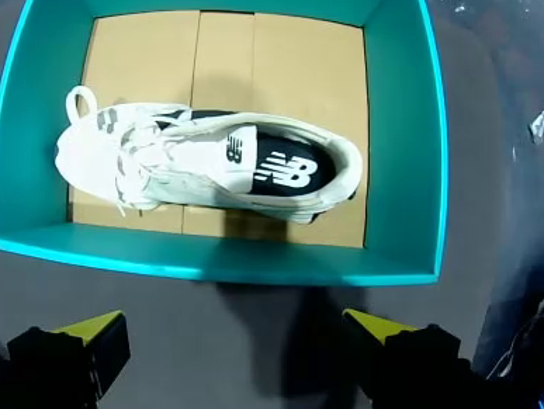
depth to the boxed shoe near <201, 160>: 8.7 in
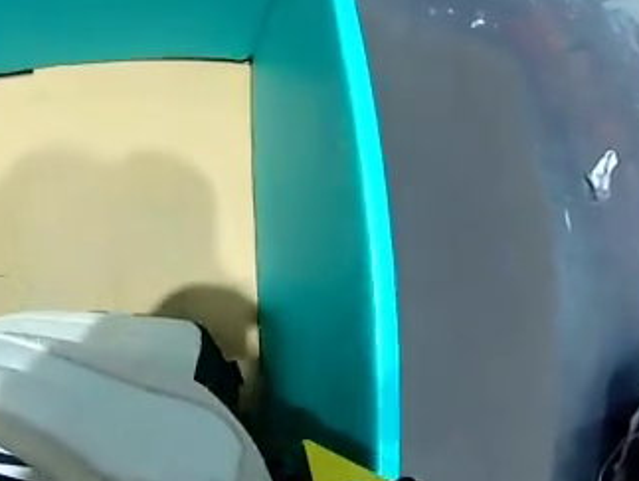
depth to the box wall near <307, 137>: 6.4 in
